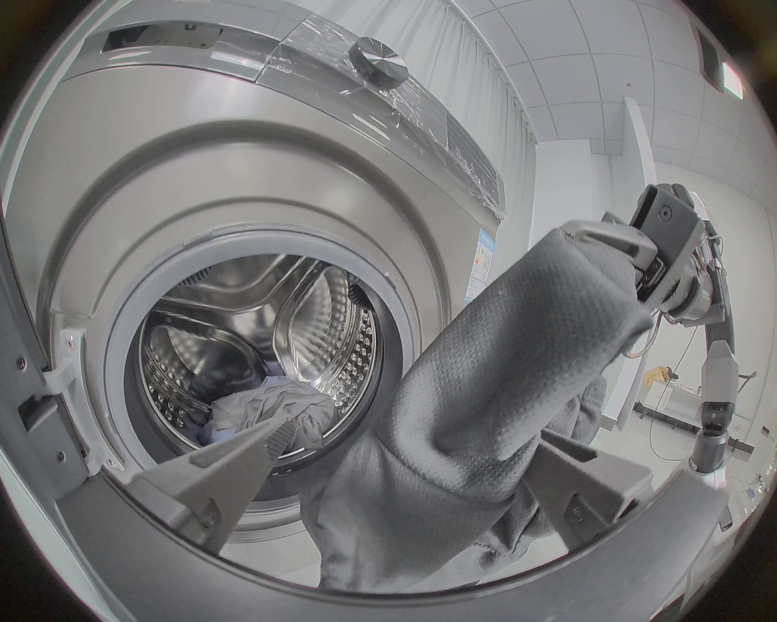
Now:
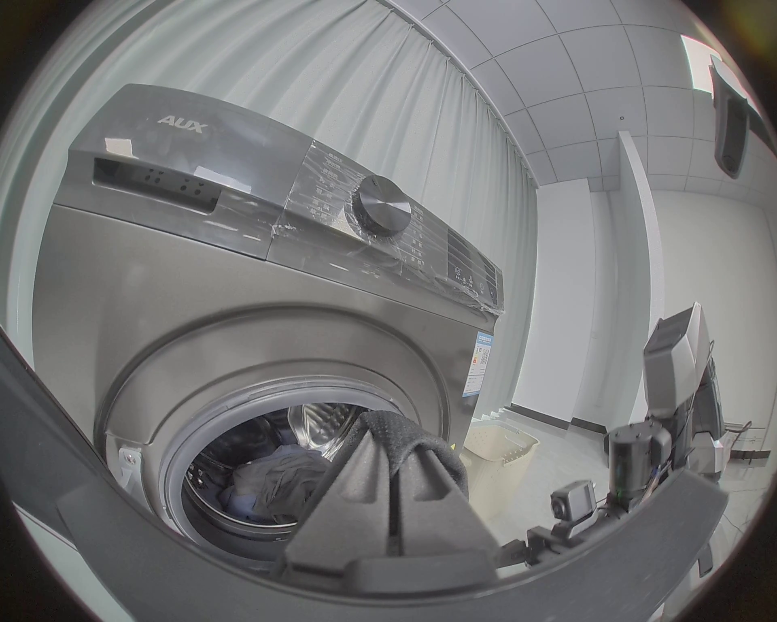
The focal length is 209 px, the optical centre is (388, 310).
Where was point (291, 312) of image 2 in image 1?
[275, 139]
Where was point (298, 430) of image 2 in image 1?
[285, 361]
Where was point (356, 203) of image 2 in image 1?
[353, 53]
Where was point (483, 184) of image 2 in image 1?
[480, 128]
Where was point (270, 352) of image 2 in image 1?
[244, 183]
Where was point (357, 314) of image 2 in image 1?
[350, 156]
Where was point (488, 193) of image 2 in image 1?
[485, 139]
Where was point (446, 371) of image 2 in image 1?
[447, 258]
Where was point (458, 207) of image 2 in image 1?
hidden
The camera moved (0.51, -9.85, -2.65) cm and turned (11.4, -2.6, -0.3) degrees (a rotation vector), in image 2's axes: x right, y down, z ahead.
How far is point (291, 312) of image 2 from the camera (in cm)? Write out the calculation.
Match in image 1: (275, 139)
Lens distortion: too large to triangulate
Depth by eye: about 16.4 cm
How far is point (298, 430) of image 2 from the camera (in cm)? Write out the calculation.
Match in image 1: (285, 361)
Lens distortion: too large to triangulate
Depth by eye: about 44.5 cm
